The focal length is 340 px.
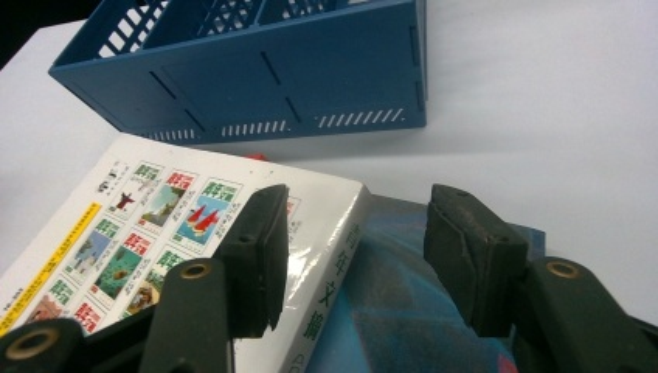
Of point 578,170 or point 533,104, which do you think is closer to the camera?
point 578,170

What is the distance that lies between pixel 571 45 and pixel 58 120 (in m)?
0.505

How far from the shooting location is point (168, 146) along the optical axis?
203mm

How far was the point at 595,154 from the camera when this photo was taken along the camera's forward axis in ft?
0.614

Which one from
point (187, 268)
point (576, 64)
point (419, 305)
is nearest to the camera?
point (187, 268)

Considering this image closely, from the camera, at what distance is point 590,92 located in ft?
0.682

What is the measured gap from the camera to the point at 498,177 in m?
0.197

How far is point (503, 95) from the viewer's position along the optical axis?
0.225 m

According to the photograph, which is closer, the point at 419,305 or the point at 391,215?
the point at 419,305

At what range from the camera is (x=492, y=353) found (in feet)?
0.416

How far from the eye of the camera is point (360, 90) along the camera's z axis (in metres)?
0.201

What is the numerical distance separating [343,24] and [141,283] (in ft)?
0.518

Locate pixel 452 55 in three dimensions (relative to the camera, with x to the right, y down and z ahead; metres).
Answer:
(0.095, -0.102, 0.259)

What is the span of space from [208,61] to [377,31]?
0.347 ft

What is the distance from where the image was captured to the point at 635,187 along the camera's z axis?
173mm

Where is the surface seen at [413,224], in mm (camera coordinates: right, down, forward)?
(41, 18, 163)

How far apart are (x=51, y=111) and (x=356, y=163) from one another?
1.306ft

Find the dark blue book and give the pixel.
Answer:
[412,310]
